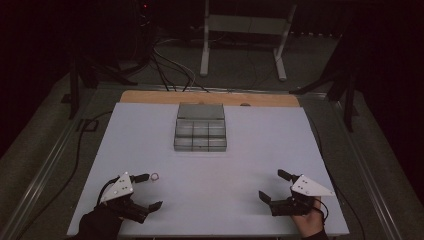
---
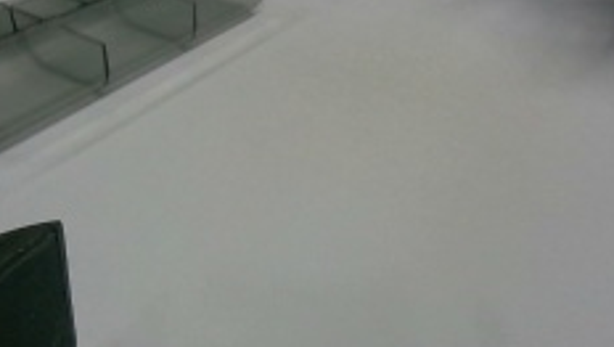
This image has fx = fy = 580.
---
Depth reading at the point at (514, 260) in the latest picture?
~202mm

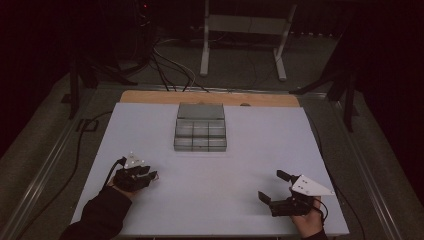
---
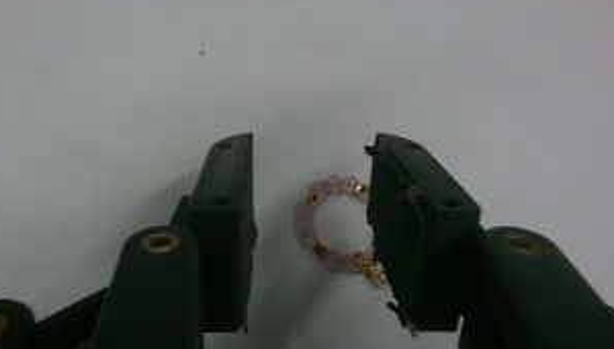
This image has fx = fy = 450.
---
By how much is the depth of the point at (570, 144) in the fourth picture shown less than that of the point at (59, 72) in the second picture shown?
91mm

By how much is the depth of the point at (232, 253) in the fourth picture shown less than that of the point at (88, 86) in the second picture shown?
178mm

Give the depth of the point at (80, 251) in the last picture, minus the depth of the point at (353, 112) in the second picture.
-155mm

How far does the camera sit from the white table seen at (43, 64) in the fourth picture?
~137mm

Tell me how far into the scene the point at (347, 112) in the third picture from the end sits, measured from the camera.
~270mm

